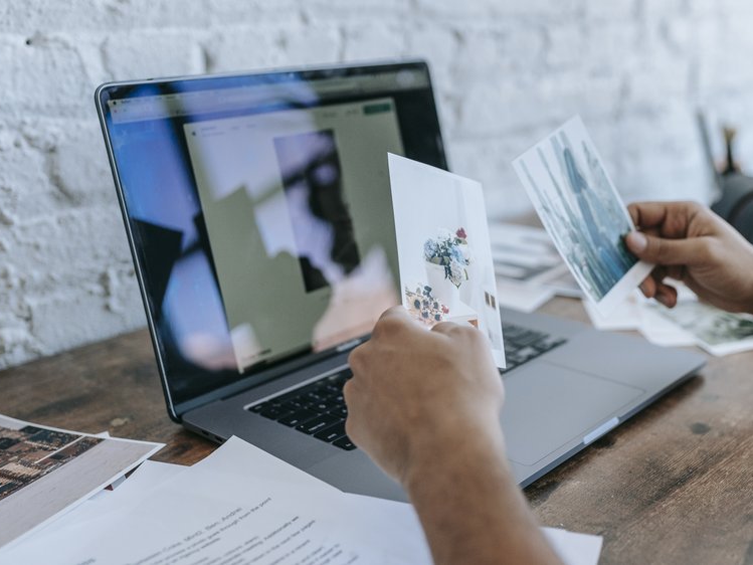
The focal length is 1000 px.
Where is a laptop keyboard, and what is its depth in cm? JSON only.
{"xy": [330, 405], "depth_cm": 68.3}
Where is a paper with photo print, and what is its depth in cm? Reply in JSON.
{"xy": [445, 250], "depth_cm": 61.6}
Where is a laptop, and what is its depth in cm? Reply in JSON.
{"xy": [322, 266], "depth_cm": 75.8}
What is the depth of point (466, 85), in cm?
119.0
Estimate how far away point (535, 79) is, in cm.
129.8
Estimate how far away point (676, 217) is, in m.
0.840
